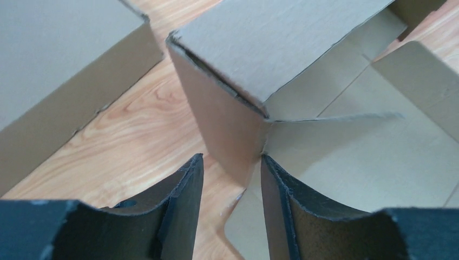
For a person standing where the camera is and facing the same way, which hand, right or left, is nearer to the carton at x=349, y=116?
right
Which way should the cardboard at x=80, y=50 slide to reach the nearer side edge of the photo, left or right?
left
